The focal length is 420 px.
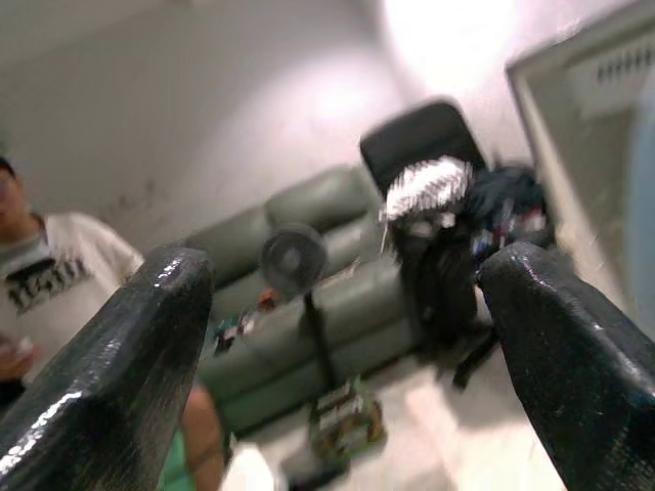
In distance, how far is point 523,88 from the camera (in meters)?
0.752

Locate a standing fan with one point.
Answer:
(292,262)

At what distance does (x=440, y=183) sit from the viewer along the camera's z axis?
4.550 feet

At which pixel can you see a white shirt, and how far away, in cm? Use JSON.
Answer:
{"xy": [51, 280], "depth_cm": 98.7}

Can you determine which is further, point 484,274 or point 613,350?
point 484,274

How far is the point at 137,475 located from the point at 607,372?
7.4 cm

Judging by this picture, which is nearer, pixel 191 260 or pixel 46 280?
pixel 191 260

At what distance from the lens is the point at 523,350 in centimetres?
8.4

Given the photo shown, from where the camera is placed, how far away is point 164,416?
0.237 feet

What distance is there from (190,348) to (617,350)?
7.6cm

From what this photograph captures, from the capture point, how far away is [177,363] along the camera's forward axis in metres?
0.077

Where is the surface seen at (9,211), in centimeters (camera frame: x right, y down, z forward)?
(-72.3, -6.9, 92.5)

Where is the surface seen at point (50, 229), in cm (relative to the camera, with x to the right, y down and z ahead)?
(-68.0, -2.9, 100.1)

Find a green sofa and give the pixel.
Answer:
(360, 304)

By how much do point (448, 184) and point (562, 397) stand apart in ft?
4.511

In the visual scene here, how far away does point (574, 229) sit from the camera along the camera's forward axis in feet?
2.557

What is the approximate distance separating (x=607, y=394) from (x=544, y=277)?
0.023 meters

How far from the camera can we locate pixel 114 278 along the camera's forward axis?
3.499ft

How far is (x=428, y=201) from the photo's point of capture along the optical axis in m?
1.375

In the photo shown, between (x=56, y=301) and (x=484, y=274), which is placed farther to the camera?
(x=56, y=301)
